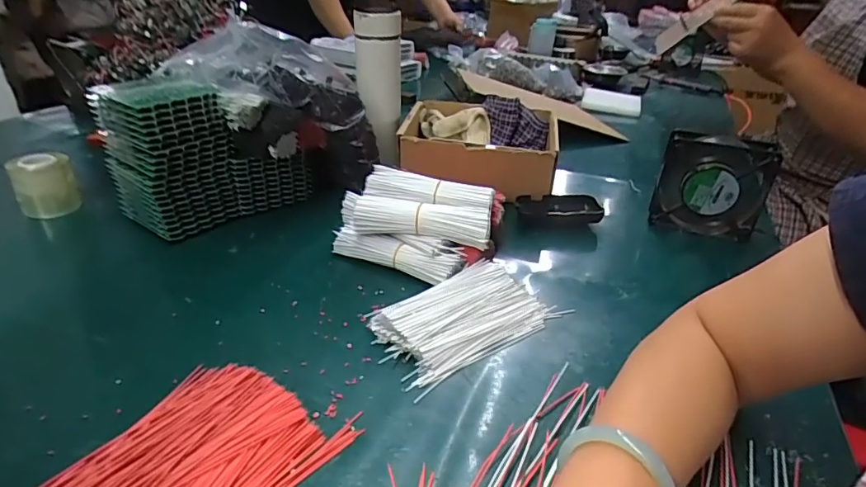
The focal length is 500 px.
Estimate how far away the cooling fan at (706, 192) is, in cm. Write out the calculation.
Edges: (661, 165), (770, 190)
Actual span ≈ 13.8 cm
Span in pixels = √((770 - 661)² + (190 - 165)²) = 112 px
Distance from the camera = focal length × actual span / span in pixels = 500 × 13.8 / 112 = 61.6 cm
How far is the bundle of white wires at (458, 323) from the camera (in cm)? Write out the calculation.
Edges: (413, 402), (570, 311)
Actual span ≈ 17.2 cm
Span in pixels = √((570 - 413)² + (402 - 311)²) = 181 px
Distance from the camera = focal length × actual span / span in pixels = 500 × 17.2 / 181 = 47.5 cm
